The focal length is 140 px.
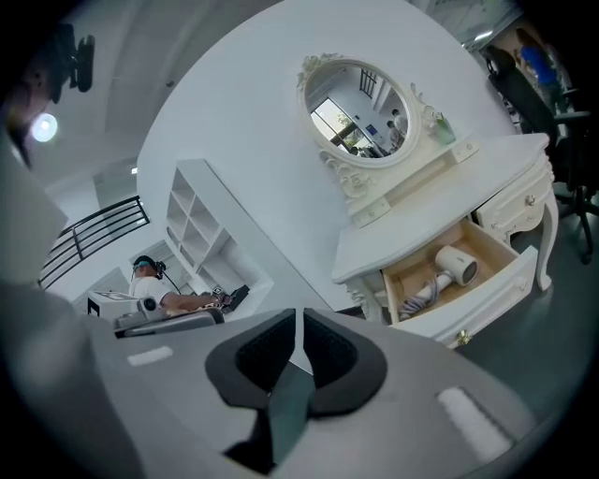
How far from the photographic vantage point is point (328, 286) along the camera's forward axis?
109.1 cm

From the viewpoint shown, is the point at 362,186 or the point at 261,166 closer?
the point at 362,186

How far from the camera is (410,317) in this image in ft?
0.87

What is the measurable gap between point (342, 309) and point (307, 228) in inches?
32.07

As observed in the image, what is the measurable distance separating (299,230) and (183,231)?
1.04 m

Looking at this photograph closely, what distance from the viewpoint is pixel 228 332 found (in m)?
0.07

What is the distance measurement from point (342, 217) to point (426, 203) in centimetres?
45.7

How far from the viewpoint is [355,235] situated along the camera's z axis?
2.049ft

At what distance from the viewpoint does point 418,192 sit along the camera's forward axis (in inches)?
18.86

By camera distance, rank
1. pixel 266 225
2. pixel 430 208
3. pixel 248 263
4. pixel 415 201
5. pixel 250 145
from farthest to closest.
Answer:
pixel 248 263
pixel 266 225
pixel 250 145
pixel 415 201
pixel 430 208

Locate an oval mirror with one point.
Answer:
[360, 112]

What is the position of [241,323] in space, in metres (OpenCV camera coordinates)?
(-0.042, 0.061, 0.089)

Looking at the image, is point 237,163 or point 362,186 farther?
point 237,163

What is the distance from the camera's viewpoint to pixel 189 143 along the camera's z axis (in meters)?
0.91

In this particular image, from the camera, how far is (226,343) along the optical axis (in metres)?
0.06

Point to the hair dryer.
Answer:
(456, 264)

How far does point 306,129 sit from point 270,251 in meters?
0.81

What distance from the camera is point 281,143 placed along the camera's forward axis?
0.72 m

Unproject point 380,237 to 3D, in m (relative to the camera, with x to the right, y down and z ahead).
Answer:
(0.284, -0.008, 0.459)
